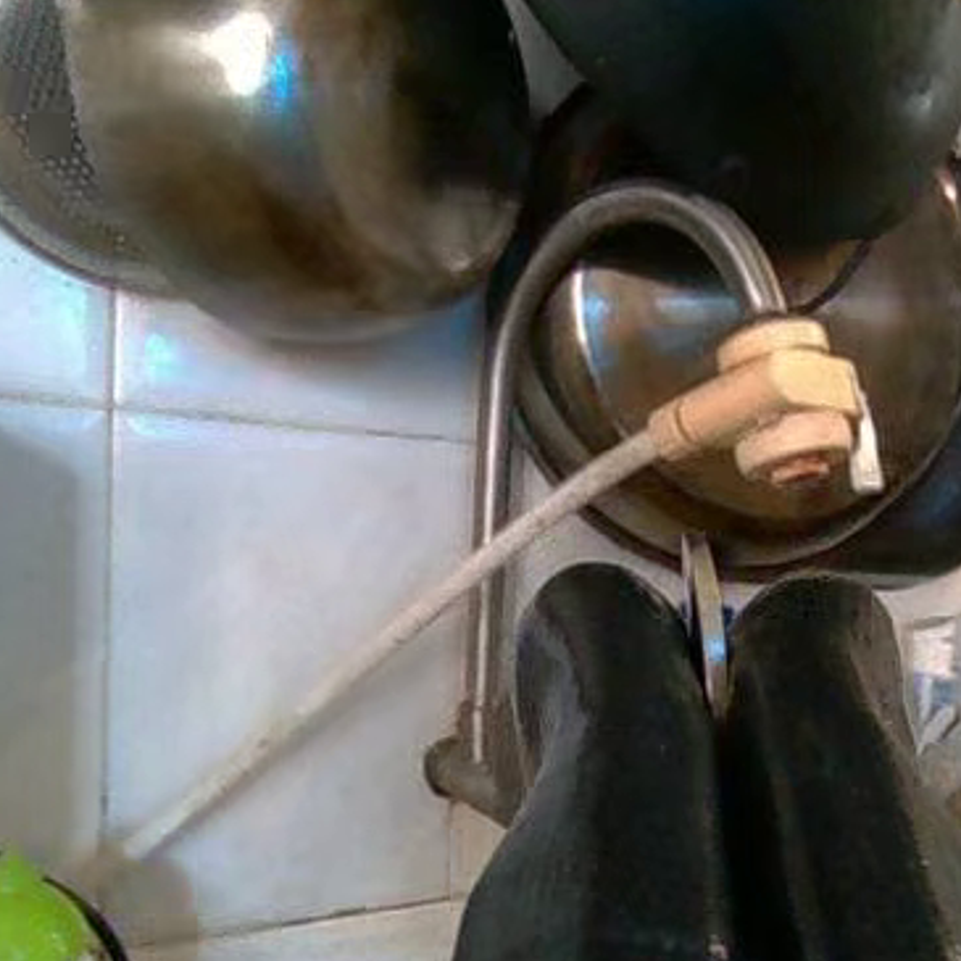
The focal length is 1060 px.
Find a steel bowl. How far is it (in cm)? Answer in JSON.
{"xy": [311, 151], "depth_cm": 35.7}
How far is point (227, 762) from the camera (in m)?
0.48
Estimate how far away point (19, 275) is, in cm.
41.4
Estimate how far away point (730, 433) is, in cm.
40.1
